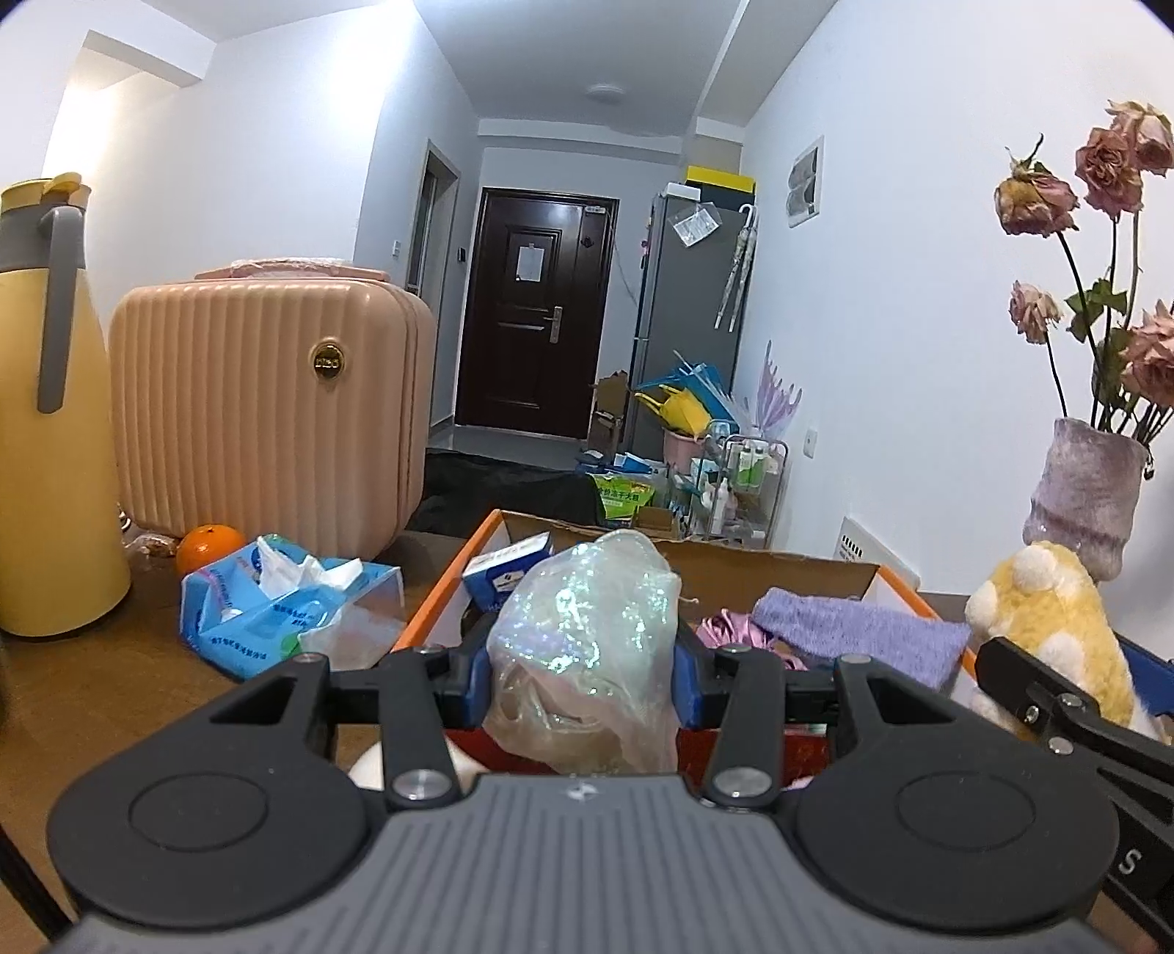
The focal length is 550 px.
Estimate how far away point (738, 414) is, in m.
2.245
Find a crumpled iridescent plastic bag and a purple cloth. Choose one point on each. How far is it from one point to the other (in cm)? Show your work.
Crumpled iridescent plastic bag: at (587, 630), depth ≈ 11.8 cm
Purple cloth: at (858, 630), depth ≈ 29.5 cm
Offset in the image plane ≈ 17.4 cm
Depth offset = 29.5 − 11.8 = 17.7 cm
Total distance = √(offset in the image plane² + depth offset²) = √(17.4² + 17.7²) = 24.8 cm
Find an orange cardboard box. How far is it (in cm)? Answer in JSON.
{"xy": [439, 599], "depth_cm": 27.7}
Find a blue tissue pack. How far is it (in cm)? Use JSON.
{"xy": [287, 601], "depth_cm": 27.8}
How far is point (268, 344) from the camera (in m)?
0.351
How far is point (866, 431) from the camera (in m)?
1.360
